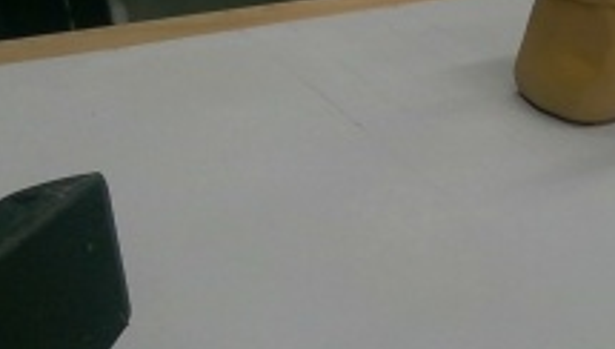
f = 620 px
In camera coordinates, the cup seen at x=604, y=27 has a depth of 28 cm.
The cup seen at x=604, y=27 lies at a distance from the point at x=24, y=118 of about 28 cm.
The distance of the point at x=210, y=316 from the point at x=273, y=253 is about 4 cm.
Between the point at x=50, y=107 and the point at x=210, y=316, the more distant from the lens is the point at x=50, y=107.
The point at x=24, y=118 lies at roughly 32 cm from the camera.
In the real scene, the point at x=587, y=324 and the point at x=582, y=10 are separated by 16 cm, point to point.
As the crow flies, the point at x=50, y=107 to the point at x=562, y=95 is 26 cm.
The z-distance from the camera to the point at x=582, y=10 is 28 cm.
